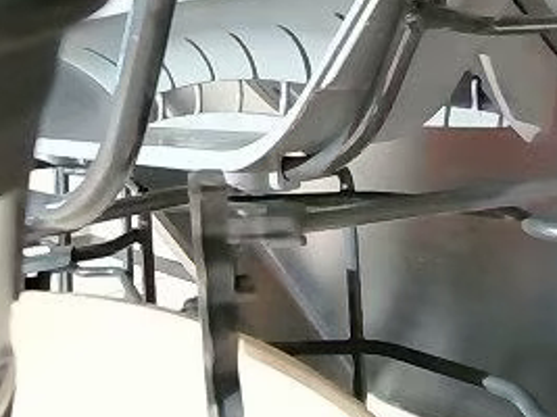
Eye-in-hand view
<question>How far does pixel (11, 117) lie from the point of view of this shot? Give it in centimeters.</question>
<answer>6.8cm</answer>
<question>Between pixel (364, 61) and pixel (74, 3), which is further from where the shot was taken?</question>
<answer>pixel (364, 61)</answer>
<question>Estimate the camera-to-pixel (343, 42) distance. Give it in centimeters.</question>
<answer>15.0cm</answer>
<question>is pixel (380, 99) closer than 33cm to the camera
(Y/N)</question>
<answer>Y</answer>
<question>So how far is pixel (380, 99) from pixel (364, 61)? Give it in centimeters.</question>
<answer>1.2cm</answer>
